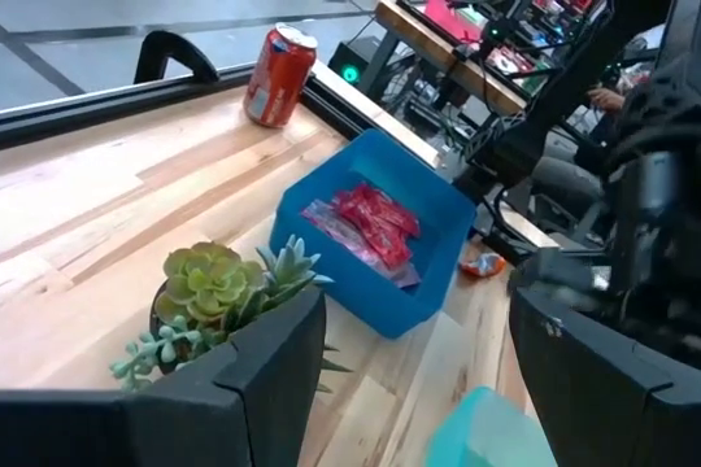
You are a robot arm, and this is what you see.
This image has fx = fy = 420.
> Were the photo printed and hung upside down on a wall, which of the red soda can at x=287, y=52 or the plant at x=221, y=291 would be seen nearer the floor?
the red soda can
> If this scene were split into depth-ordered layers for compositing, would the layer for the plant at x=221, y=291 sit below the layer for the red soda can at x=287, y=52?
no
